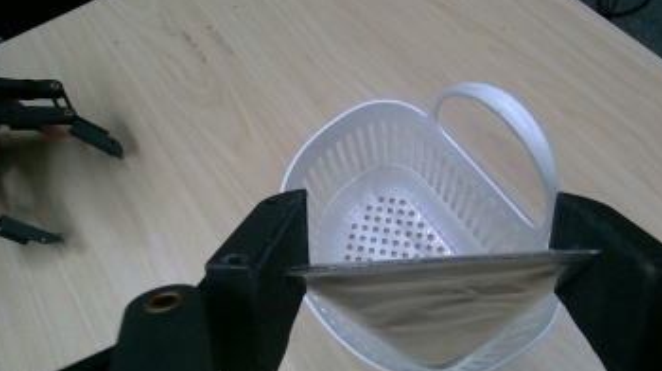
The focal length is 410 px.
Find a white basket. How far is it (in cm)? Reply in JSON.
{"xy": [407, 201], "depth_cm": 32.6}
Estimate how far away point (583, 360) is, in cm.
27.4
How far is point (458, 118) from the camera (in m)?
0.36
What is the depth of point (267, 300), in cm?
7.4
